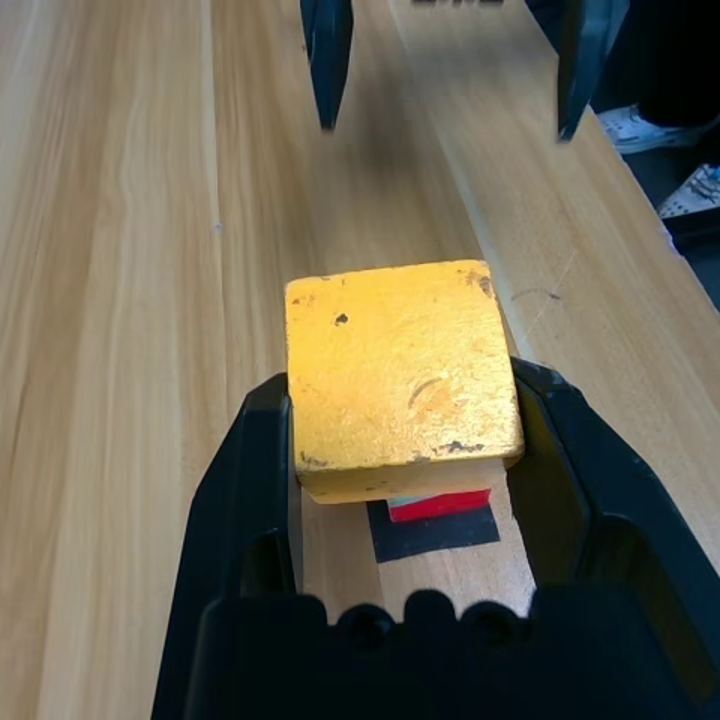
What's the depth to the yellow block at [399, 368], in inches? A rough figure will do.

Around 4 in.

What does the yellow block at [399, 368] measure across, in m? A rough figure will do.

About 0.04 m.

